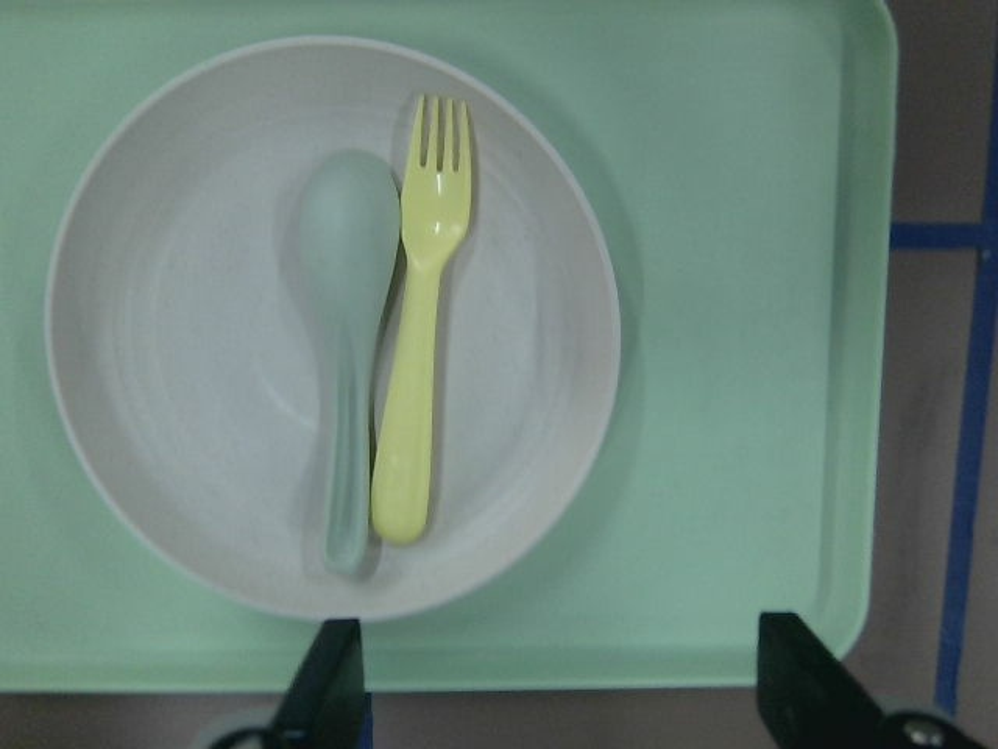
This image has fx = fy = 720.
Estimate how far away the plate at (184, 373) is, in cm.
25.6
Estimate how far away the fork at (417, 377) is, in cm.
26.9
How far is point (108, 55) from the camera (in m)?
0.27
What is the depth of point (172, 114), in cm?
25.0
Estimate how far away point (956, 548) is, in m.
0.29
